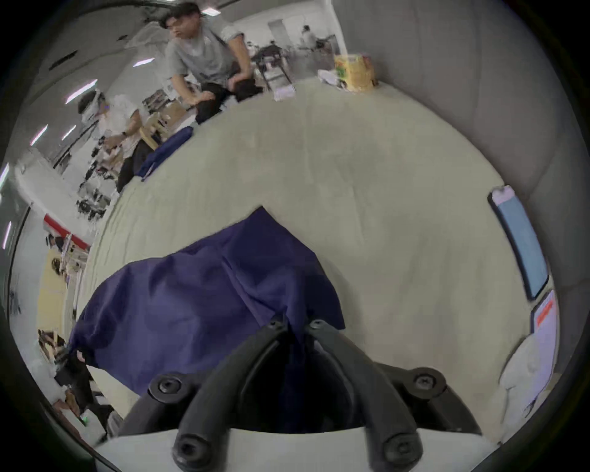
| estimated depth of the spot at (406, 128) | 23.4 cm |
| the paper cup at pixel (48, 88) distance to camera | paper cup not visible |
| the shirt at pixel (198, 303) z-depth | 16.5 cm |
